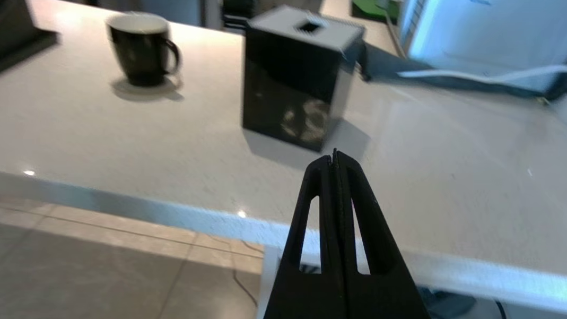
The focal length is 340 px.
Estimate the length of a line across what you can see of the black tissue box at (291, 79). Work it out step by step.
Real size ≈ 17.0 cm
Edge pixels: (275, 137), (311, 13)
Size in pixels = √((311 - 275)² + (137 - 13)²) = 129 px
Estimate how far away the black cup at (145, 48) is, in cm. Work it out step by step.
Real size ≈ 11.3 cm
Edge pixels: (131, 12), (159, 84)
Size in pixels = √((159 - 131)² + (84 - 12)²) = 77 px
Distance = focal length · real size / size in pixels = 340 · 11.3 / 77 = 49.9 cm
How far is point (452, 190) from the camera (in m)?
0.447
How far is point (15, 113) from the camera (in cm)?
43.7
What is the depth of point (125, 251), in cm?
115.2
